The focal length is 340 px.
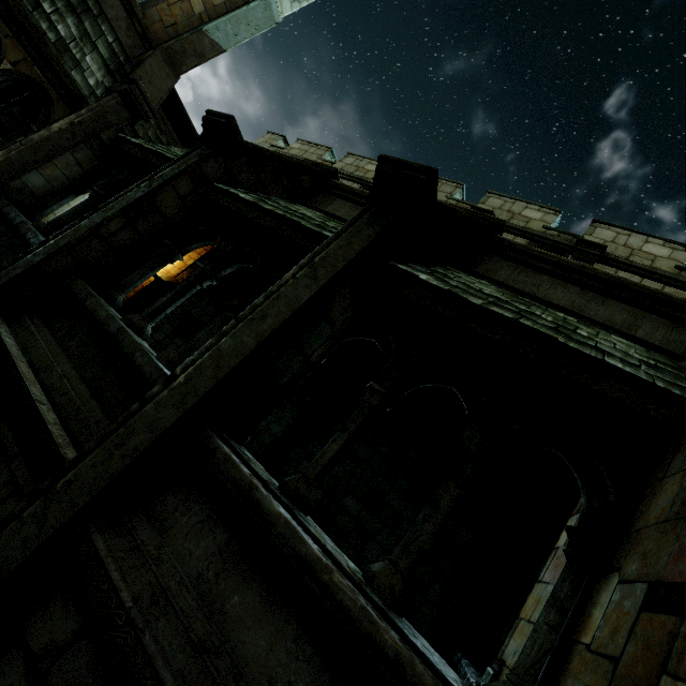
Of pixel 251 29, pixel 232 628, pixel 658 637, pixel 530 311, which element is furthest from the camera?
pixel 251 29

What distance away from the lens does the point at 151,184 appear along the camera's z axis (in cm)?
504

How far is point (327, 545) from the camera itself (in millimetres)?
2445

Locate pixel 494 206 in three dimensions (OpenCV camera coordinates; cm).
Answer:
(456, -411, 1031)

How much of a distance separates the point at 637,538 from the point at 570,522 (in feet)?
5.46

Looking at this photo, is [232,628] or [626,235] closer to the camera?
[232,628]

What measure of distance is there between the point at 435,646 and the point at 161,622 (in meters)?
4.73

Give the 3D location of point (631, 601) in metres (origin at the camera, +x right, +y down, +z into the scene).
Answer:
(1.48, 1.33, 1.76)

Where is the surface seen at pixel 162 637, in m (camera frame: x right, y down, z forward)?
(-1.04, 1.69, 1.97)

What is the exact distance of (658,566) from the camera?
1729 millimetres

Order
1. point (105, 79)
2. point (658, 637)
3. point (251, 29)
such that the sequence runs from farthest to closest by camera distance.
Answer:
point (251, 29) > point (105, 79) > point (658, 637)

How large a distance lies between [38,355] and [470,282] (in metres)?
5.16

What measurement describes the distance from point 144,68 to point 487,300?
8692 mm

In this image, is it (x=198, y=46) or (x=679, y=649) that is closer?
(x=679, y=649)

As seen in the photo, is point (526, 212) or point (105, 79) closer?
point (105, 79)

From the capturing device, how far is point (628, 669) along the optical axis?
1488 mm

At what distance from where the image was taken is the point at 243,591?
2158 mm

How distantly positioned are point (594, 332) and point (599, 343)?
1.64ft

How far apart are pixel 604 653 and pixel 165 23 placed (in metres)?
12.3

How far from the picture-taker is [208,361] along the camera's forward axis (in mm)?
2947

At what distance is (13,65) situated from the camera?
5.92m

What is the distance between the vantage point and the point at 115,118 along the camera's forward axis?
6969 mm

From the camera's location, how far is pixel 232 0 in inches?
345
